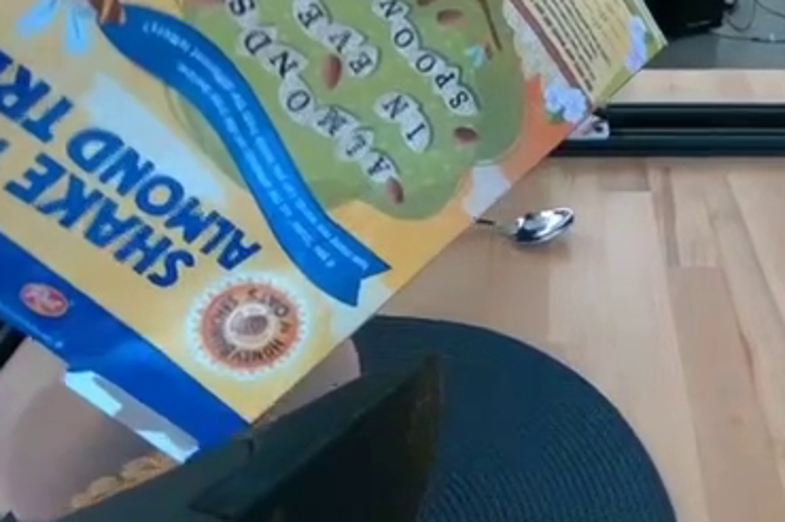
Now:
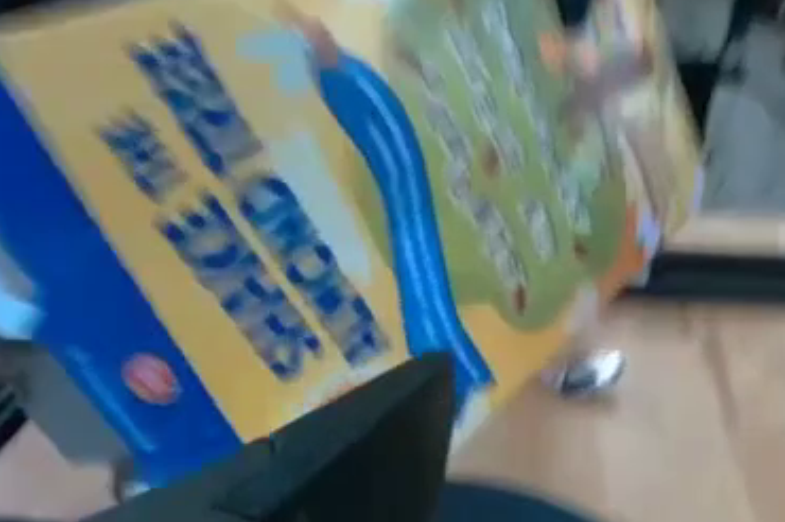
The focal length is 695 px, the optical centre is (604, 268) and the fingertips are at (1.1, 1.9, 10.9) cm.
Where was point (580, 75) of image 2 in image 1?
out of view
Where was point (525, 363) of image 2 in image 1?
[419, 245]
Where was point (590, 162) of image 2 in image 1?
[471, 42]
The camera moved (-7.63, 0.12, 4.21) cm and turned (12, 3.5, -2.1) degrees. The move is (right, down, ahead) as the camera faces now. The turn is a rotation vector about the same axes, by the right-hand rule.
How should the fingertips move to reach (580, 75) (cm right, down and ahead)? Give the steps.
Same point in image 1: out of view, so can't triangulate
Depth by eye ≈ 33.3 cm
Right of the camera = (x − centre x) × depth ÷ focal length = (580 − 604) × 33.3 ÷ 695 = -1.1 cm
Down from the camera = (y − centre y) × depth ÷ focal length = (75 − 268) × 33.3 ÷ 695 = -9.2 cm
Offset = (right, down, depth) − fingertips = (-1.1, -9.2, 33.3) − (1.1, 1.9, 10.9) = (-2.2, -11.1, 22.4) cm
Between the fingers? no
